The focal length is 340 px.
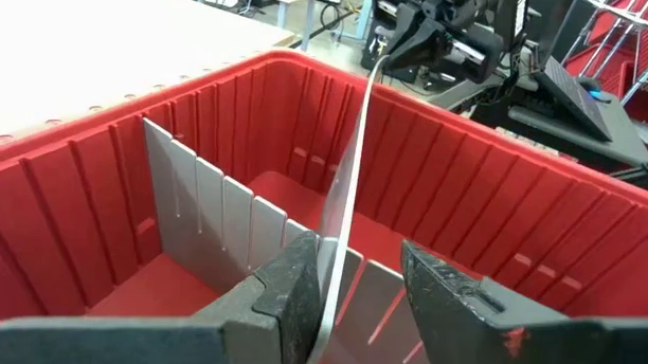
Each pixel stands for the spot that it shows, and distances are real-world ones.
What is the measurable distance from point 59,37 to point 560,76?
121.6cm

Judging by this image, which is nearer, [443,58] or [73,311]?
[73,311]

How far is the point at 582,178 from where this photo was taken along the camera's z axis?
0.938ft

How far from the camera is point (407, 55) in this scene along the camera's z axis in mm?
413

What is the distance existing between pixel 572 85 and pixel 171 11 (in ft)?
3.850

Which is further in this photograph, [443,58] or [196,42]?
[196,42]

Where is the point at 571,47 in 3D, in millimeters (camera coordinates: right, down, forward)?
(1702, -930, 2341)

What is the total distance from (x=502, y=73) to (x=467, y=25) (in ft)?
0.959

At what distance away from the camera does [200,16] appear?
1.025 meters

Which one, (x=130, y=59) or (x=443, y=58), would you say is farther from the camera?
(x=130, y=59)

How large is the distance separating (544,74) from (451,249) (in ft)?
2.223

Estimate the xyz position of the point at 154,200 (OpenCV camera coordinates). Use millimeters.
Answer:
(-148, 16, 298)

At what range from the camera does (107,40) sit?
76.6 cm

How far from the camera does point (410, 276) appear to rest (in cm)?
9.5

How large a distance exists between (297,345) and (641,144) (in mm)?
1163

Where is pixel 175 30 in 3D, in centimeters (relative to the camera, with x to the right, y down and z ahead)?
(-39.1, -39.9, 89.8)

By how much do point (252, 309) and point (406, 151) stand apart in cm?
31.2

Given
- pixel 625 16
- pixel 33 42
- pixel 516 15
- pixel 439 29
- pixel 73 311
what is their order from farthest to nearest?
pixel 625 16 → pixel 33 42 → pixel 516 15 → pixel 439 29 → pixel 73 311

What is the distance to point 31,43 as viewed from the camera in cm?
68.0

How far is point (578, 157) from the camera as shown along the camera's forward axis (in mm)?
836

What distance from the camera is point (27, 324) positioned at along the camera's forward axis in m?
0.037

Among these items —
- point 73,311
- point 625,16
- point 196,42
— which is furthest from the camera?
point 625,16

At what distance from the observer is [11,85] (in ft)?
1.826
